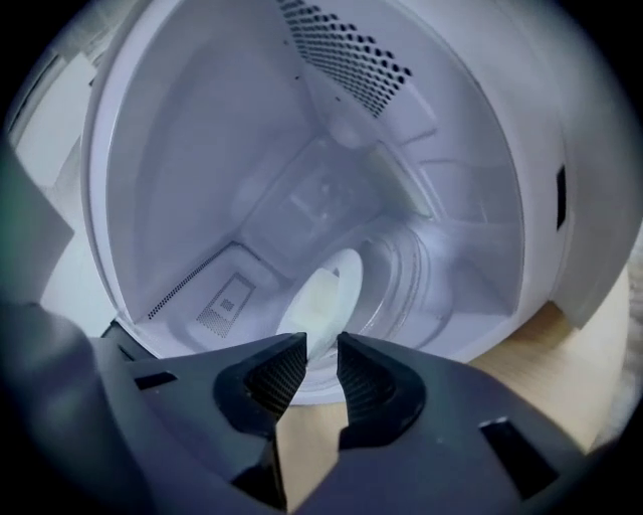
1. Is the surface at [420, 328] more remote from the camera than the surface at [406, 301]?
A: Yes
B: No
B
2. how far away is the surface at [442, 317] from the surface at [406, 301]
A: 1 centimeter
B: 3 centimeters
C: 2 centimeters
D: 7 centimeters
B
3. What's the distance from my viewpoint to the surface at [442, 317]?
A: 86 centimeters
B: 9 centimeters
C: 40 centimeters
D: 18 centimeters
B
4. Report the depth value at the surface at [416, 358].
A: 13 centimeters
B: 6 centimeters
B
